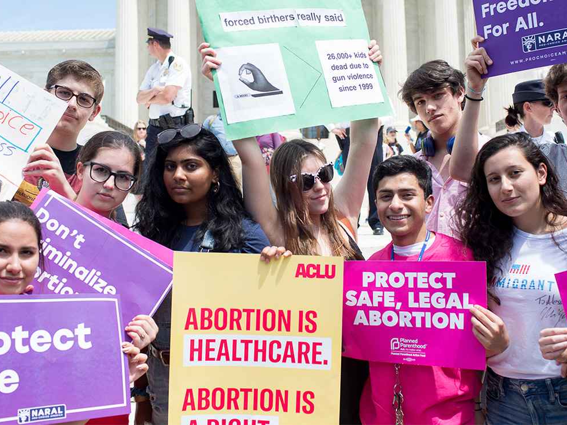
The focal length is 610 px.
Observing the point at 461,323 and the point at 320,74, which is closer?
the point at 461,323

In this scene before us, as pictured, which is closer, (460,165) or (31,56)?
(460,165)

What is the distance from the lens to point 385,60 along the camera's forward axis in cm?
4046

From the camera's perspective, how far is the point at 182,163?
11.9 feet

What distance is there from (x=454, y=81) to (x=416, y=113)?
0.44 metres

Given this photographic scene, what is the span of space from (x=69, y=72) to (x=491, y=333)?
129 inches

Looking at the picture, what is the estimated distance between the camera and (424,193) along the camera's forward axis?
3700 millimetres

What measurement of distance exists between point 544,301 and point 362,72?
1788mm

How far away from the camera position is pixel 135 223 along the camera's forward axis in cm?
390

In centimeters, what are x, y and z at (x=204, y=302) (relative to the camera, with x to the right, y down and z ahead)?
(-42, 48, 326)

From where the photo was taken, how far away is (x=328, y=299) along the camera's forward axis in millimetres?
3306

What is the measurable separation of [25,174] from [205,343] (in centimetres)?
151

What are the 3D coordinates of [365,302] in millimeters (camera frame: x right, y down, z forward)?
(455, 504, 3434)

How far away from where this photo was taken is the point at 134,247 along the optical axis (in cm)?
331

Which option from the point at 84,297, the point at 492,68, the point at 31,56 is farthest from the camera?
the point at 31,56

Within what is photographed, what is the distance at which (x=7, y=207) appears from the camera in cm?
307

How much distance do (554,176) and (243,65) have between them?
74.5 inches

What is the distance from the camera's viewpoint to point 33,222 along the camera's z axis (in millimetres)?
3090

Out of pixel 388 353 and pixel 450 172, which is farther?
pixel 450 172

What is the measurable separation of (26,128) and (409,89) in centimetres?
272

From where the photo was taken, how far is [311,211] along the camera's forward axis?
3.87 m

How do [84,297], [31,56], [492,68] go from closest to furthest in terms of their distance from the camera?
[84,297] → [492,68] → [31,56]

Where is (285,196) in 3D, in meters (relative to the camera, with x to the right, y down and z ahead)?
(0.01, -0.10, 3.85)
